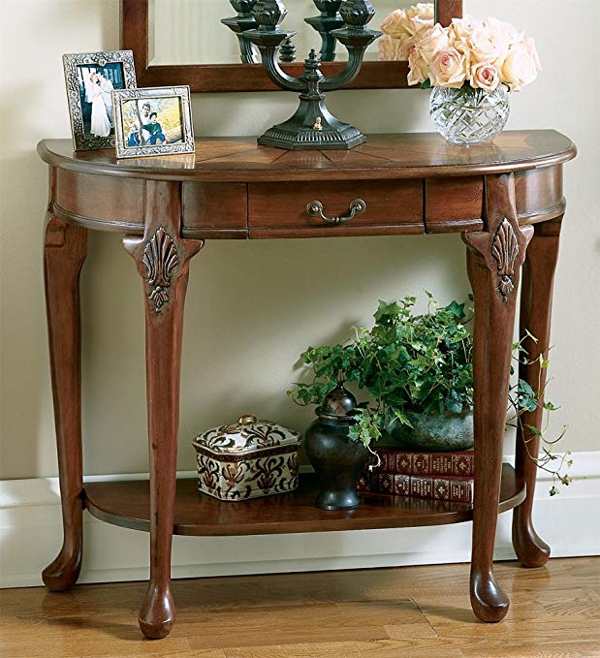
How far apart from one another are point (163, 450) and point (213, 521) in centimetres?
29

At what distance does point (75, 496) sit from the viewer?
13.3ft

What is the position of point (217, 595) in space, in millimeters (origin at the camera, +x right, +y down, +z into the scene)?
(-190, 616, 4139)

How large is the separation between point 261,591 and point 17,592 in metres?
0.56

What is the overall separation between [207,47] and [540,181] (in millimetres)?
839

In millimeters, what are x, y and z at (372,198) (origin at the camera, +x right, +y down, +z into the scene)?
(138, -249, 3402)

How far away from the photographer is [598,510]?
4487mm

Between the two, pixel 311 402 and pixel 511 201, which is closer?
pixel 511 201

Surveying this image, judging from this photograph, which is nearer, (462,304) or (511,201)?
(511,201)

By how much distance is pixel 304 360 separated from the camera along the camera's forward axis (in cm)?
410

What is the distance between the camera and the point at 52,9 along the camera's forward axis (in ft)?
12.8

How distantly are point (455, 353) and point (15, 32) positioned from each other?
1197 millimetres

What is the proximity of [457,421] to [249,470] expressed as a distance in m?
0.48

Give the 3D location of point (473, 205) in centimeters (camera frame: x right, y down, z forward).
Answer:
(33, -24, 345)

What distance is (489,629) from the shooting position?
386cm

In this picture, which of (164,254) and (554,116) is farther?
(554,116)

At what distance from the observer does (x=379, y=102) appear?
411cm

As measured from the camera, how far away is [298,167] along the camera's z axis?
11.0 feet

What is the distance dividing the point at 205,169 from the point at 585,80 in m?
1.26

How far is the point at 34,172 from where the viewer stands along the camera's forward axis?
4.01 m

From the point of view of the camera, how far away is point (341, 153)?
11.8 feet
